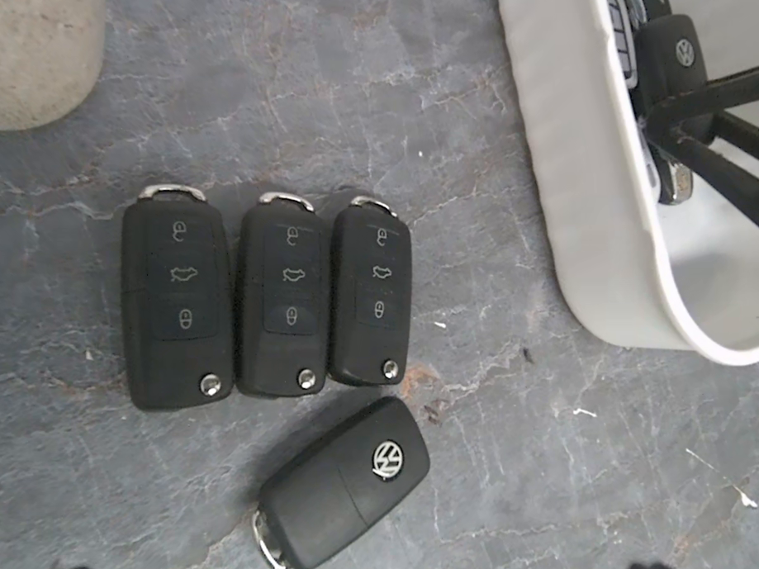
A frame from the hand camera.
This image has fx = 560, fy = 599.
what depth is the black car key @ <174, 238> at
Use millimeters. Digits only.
179
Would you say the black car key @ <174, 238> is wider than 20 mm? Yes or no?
yes
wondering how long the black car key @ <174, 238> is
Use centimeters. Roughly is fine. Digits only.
7
